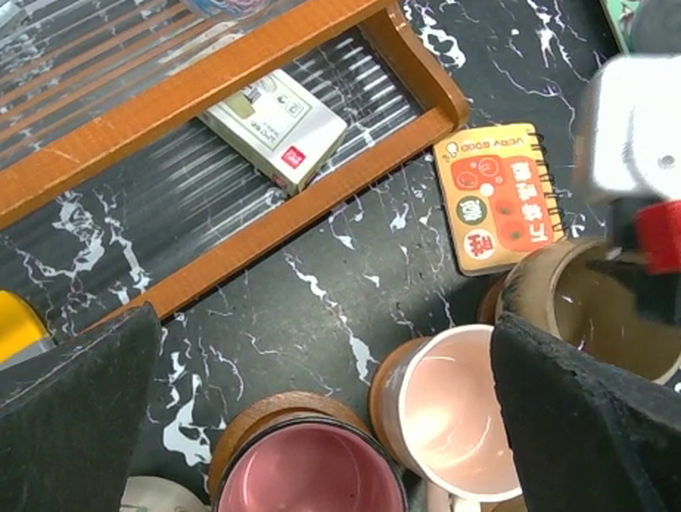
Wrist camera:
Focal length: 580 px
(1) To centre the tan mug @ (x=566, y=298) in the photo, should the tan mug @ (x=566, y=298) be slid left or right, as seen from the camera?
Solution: left
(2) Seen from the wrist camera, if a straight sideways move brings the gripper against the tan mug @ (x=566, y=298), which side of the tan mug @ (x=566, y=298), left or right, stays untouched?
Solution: right
